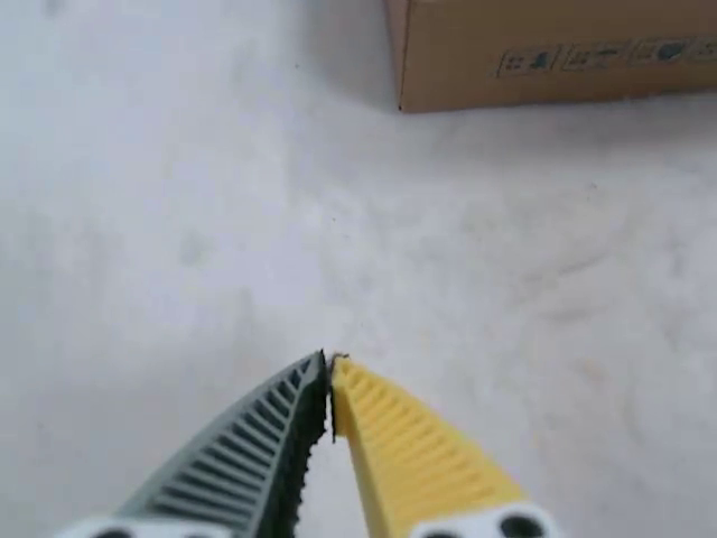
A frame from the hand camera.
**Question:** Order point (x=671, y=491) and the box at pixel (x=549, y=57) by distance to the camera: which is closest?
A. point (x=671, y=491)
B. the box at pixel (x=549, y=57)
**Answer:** A. point (x=671, y=491)

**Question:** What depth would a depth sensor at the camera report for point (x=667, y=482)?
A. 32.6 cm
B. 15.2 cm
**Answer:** B. 15.2 cm

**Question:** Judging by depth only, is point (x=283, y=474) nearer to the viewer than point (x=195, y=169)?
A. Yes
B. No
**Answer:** A. Yes

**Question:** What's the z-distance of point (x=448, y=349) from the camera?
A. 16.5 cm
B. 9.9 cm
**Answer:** A. 16.5 cm

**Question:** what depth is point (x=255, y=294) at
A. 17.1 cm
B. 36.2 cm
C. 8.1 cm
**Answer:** A. 17.1 cm

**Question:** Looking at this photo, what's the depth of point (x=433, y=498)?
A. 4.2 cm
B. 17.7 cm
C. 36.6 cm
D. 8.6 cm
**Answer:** D. 8.6 cm

